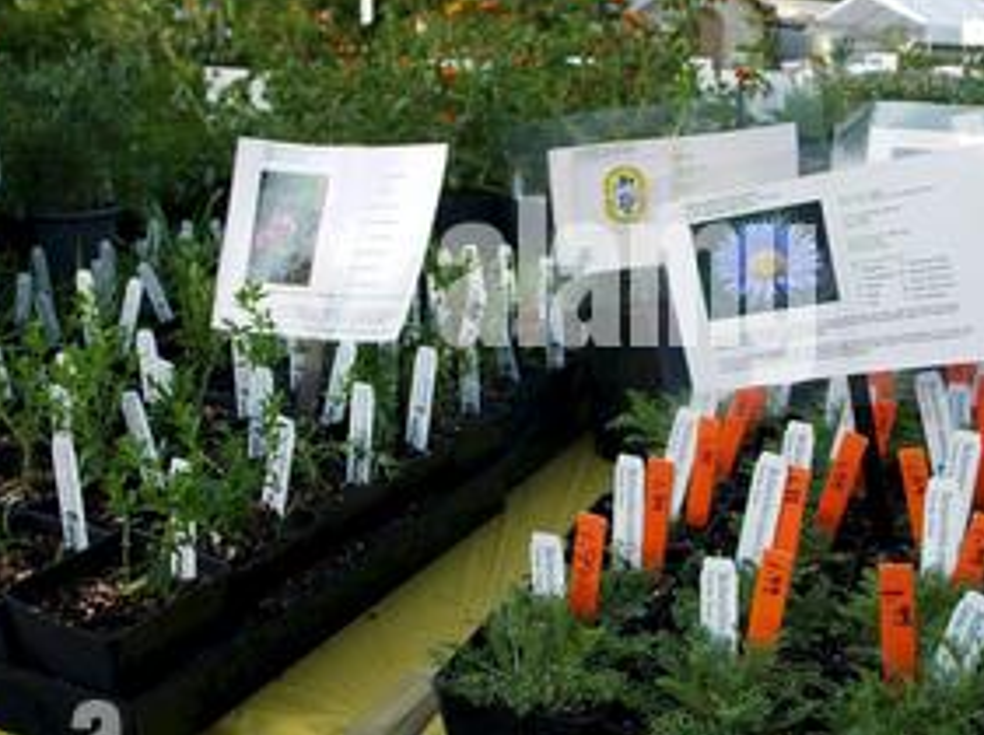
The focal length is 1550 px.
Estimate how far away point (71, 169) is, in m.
2.123
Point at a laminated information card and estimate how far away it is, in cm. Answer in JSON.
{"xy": [849, 274], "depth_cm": 122.1}
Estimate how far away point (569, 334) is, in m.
1.675
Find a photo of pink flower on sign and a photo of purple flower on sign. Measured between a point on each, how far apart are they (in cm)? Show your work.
Photo of pink flower on sign: pixel (285, 229), depth ≈ 145.6 cm
Photo of purple flower on sign: pixel (765, 260), depth ≈ 123.7 cm
Difference in the image plane ≈ 43.3 cm
Depth difference = 145.6 - 123.7 = 21.9 cm
Straight-line distance = √(difference in the image plane² + depth difference²) = √(43.3² + 21.9²) = 48.5 cm
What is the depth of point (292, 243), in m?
1.451
